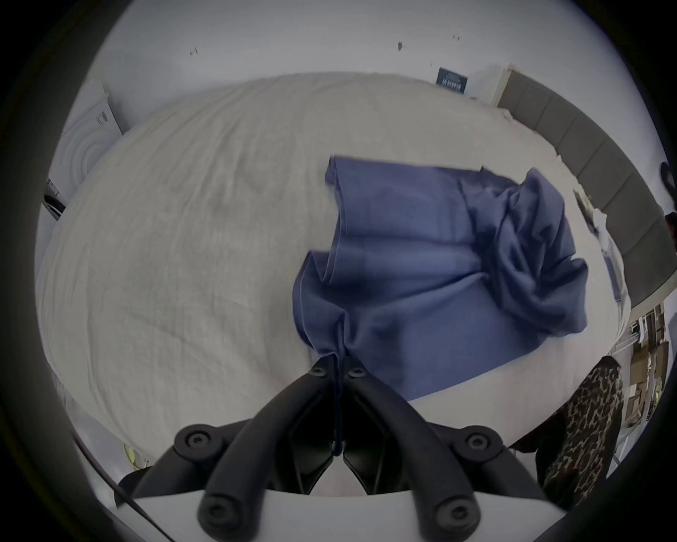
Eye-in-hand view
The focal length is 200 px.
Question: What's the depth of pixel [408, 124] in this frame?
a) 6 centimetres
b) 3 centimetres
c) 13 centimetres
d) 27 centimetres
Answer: d) 27 centimetres

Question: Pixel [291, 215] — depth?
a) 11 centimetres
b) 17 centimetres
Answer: b) 17 centimetres

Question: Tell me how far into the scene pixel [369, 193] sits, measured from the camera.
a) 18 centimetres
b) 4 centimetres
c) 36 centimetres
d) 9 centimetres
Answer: a) 18 centimetres

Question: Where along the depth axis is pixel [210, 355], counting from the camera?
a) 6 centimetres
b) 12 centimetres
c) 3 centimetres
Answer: b) 12 centimetres

